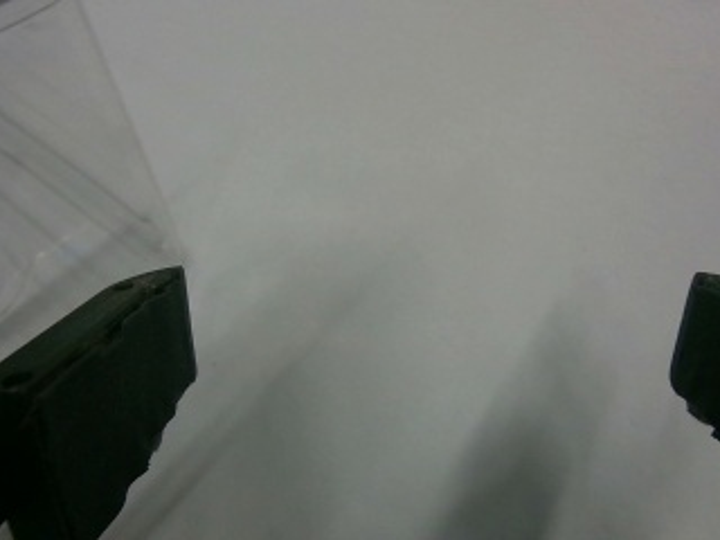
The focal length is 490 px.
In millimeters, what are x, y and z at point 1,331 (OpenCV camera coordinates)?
(-88, 15, 124)

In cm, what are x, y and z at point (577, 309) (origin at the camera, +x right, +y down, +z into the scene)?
(6.2, 1.1, 13.6)

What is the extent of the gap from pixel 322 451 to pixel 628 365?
3.30 inches

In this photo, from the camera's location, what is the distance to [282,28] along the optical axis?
0.648 feet

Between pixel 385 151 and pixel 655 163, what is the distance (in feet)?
0.323

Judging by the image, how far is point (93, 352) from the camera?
6.6 centimetres

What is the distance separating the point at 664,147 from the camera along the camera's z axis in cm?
17.5

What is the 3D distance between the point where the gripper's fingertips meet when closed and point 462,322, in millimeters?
23

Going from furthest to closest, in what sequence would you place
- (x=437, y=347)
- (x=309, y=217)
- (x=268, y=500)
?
(x=309, y=217) → (x=437, y=347) → (x=268, y=500)

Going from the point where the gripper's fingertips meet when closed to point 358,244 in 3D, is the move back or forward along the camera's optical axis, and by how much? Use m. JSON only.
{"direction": "forward", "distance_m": 0.031}

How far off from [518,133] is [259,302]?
0.110m

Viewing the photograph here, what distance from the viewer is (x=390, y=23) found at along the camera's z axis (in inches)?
8.04

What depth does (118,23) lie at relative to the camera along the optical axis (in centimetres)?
19.2

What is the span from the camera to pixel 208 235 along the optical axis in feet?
0.467

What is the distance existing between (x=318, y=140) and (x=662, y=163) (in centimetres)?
12.4

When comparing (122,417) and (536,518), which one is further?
(536,518)

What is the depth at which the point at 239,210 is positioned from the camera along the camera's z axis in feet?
0.485

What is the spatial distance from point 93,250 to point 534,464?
0.418 feet

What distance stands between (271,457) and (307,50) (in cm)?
15.1

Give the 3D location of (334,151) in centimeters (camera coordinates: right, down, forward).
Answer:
(-0.8, -3.9, 16.3)

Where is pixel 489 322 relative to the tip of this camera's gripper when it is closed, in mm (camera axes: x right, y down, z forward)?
(20, 7, 19)

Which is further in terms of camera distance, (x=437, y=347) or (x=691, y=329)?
(x=437, y=347)

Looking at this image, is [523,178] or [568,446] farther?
[523,178]

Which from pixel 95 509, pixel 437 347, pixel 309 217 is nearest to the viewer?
pixel 95 509

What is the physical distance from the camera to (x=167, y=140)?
0.529 ft

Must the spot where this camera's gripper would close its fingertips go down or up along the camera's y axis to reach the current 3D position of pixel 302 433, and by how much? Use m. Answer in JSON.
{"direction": "down", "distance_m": 0.030}

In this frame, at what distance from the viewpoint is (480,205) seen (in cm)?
15.4
